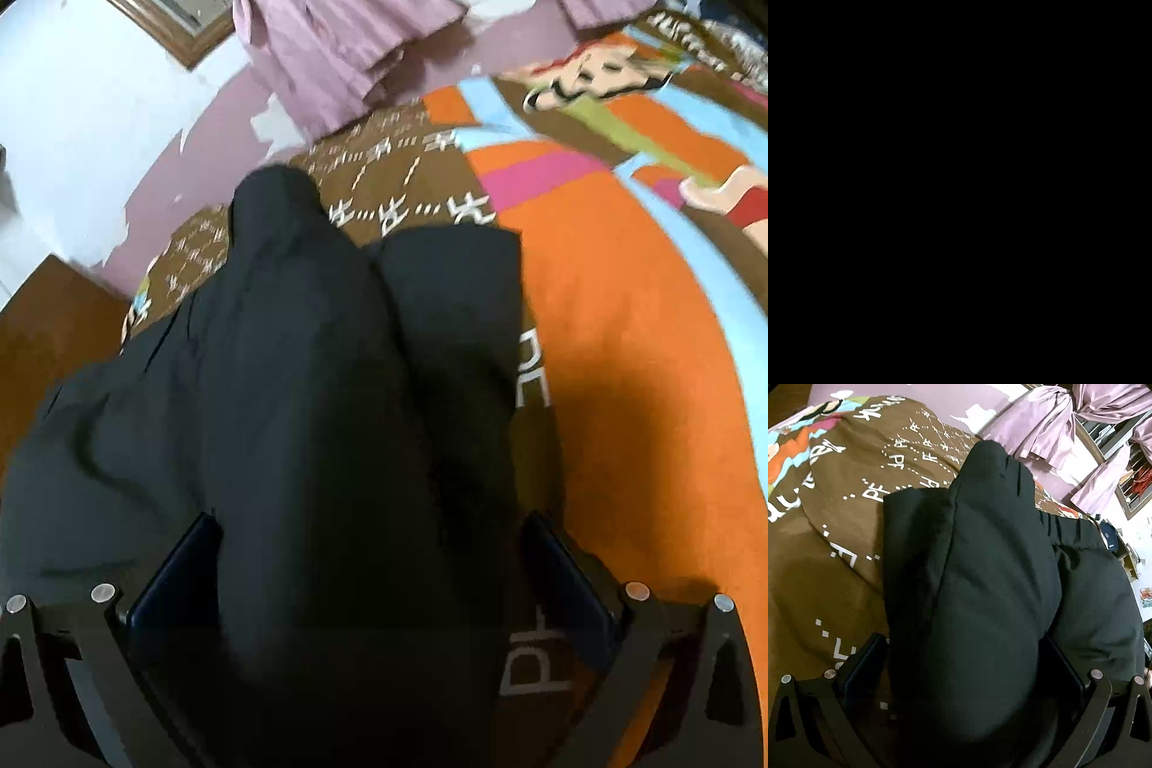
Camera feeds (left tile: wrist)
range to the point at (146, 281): 801 mm
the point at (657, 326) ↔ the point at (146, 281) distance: 1051 mm
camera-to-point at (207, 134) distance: 719 mm
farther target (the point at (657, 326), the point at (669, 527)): the point at (657, 326)
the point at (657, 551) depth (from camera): 80 mm
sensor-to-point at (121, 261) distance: 1007 mm
